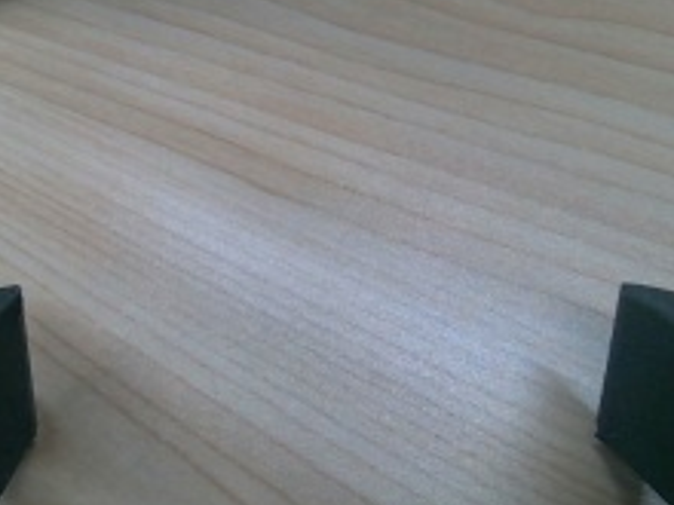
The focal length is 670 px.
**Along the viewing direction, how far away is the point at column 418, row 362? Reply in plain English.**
The range from the camera to the point at column 418, row 362 is 10.6 cm.

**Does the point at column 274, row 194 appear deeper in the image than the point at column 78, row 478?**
Yes

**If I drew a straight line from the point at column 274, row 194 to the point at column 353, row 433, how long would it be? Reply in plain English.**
distance from the point at column 274, row 194 to the point at column 353, row 433 is roughly 4.4 cm

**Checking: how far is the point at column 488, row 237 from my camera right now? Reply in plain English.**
Measured from the camera, the point at column 488, row 237 is 11.9 cm away.

